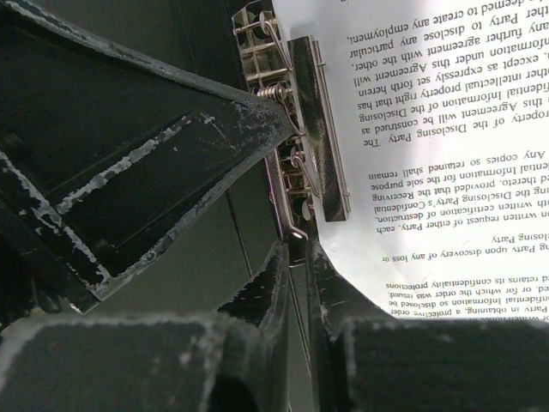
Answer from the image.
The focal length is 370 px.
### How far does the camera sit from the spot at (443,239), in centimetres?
13.5

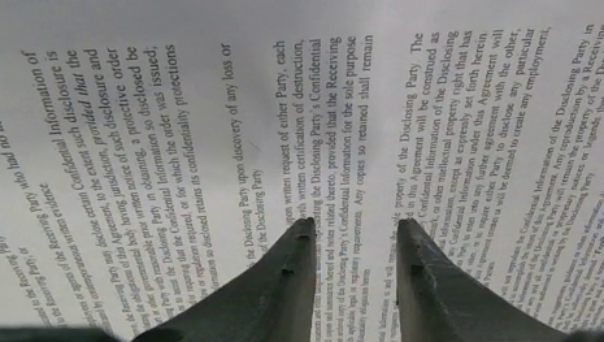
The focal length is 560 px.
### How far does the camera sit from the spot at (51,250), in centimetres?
17.7

